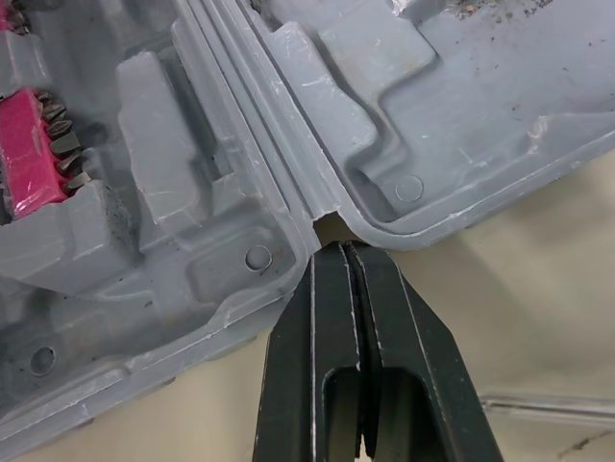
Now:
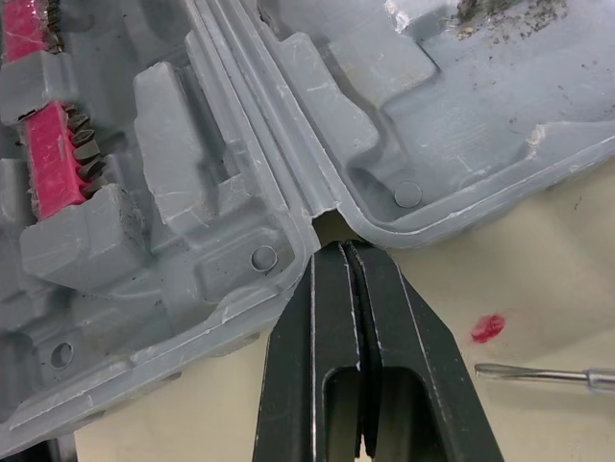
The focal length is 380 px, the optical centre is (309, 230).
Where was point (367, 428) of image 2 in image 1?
on the gripper
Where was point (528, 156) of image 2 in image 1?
moved
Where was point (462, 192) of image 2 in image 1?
moved
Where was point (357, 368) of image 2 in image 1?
on the gripper
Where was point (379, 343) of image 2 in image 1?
on the gripper
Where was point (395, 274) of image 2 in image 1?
on the gripper
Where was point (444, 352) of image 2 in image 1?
on the gripper
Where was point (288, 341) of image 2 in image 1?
on the gripper
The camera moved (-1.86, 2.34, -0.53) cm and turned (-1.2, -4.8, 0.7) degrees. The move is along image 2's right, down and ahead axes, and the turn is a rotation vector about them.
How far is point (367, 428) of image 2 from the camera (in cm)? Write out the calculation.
In image 1: it moves with the camera, so can't triangulate
Depth by eye ≈ 6.3 cm
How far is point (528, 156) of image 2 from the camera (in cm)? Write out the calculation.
In image 1: it moved, so can't triangulate
Depth by eye ≈ 9.2 cm
